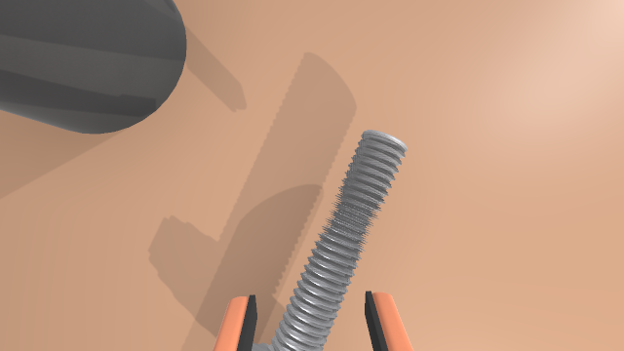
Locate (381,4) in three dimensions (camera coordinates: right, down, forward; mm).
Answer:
(35, -87, 158)

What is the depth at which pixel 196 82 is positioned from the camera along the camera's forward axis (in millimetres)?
155

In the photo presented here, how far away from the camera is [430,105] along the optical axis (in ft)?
0.50

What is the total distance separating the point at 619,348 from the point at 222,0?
0.25m

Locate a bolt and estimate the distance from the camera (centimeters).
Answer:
(338, 247), 11.7 centimeters

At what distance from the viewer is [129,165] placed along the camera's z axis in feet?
0.50

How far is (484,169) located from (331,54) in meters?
0.09

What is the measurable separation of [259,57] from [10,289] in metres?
0.16

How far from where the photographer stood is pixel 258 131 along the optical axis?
0.15m

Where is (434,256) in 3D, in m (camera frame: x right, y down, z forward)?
(0.058, 0.038, 0.147)

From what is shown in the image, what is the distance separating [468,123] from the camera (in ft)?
0.50

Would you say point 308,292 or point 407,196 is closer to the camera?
point 308,292

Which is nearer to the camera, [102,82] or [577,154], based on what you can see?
[102,82]

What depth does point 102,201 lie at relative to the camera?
0.15 meters

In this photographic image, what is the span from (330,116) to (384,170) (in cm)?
4.7

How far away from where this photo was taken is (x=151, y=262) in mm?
147

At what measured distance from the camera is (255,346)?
0.442 ft
